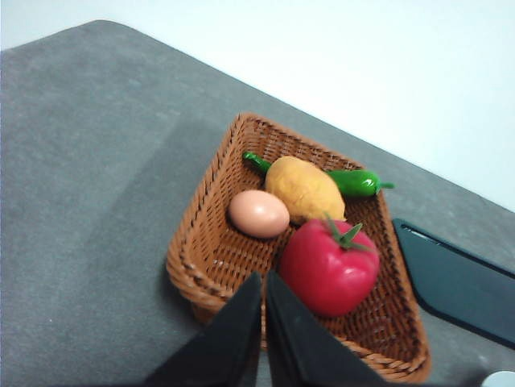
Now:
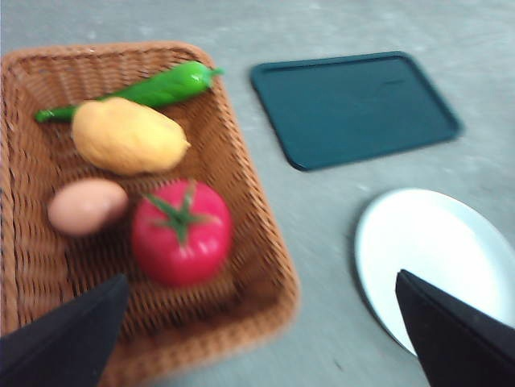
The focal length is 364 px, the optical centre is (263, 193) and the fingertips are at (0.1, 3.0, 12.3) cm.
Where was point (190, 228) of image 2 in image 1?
[349, 250]
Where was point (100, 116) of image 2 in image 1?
[298, 164]
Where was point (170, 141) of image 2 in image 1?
[337, 205]
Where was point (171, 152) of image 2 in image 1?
[334, 213]
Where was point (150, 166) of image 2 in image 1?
[314, 214]
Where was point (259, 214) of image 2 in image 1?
[401, 287]
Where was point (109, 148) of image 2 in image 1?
[294, 184]
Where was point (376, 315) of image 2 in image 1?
out of view
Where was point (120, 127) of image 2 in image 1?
[310, 176]
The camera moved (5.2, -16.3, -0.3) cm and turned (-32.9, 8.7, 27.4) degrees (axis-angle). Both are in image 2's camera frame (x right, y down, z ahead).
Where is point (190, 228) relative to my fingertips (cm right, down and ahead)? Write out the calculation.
Same point in image 1: (349, 250)
Lens distortion: small
Without the rotation = (349, 250) rotated by (32.9, -8.7, -27.4) degrees = (263, 2)
Disparity in y = 2 - 228 = -226 px
Pixels from centre = 2 - 193 = -191 px
Depth = (focal length · move down - pixels from centre · move ahead) / disparity = (364 · (-16.3) - (-191) · (-0.3)) / (-226) = (-5933.2 - 57.3) / (-226) = -5990.5 / (-226) = 26.5 cm
Right of the camera = (x - centre x) · depth / focal length = (190 - 263) · 26.5 / 364 = -5.3 cm
Down from the camera = (y - centre y) · depth / focal length = (228 - 193) · 26.5 / 364 = 2.5 cm
Offset = (right, down, depth) - fingertips = (-5.3, 2.5, 26.5) - (0.1, 3.0, 12.3) = (-5.4, -0.5, 14.2) cm
Between the fingers? no
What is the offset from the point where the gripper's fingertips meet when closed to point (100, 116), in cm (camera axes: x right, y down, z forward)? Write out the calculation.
Same point in image 1: (298, 164)
Lens distortion: small
Without the rotation = (298, 164) rotated by (32.9, -8.7, -27.4) degrees = (164, -79)
Disparity in y = -79 - 116 = -195 px
Pixels from centre = -79 - 193 = -272 px
Depth = (focal length · move down - pixels from centre · move ahead) / disparity = (364 · (-16.3) - (-272) · (-0.3)) / (-195) = (-5933.2 - 81.6) / (-195) = -6014.8 / (-195) = 30.8 cm
Right of the camera ≈ -13.6 cm
Down from the camera ≈ -6.5 cm
Offset = (right, down, depth) - fingertips = (-13.6, -6.5, 30.8) - (0.1, 3.0, 12.3) = (-13.7, -9.5, 18.5) cm
Between the fingers? no
